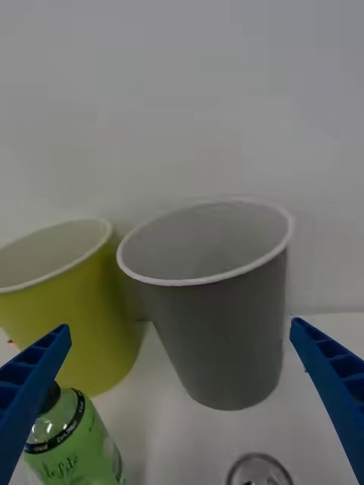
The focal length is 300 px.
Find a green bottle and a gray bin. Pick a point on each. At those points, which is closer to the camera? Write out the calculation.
Green bottle: pixel (67, 436), depth ≈ 23.4 cm
Gray bin: pixel (215, 292), depth ≈ 27.7 cm
Compare the depths: 23.4 < 27.7
Closer: green bottle
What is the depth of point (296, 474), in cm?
31.6
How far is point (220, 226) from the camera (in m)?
0.44
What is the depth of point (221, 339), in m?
0.32
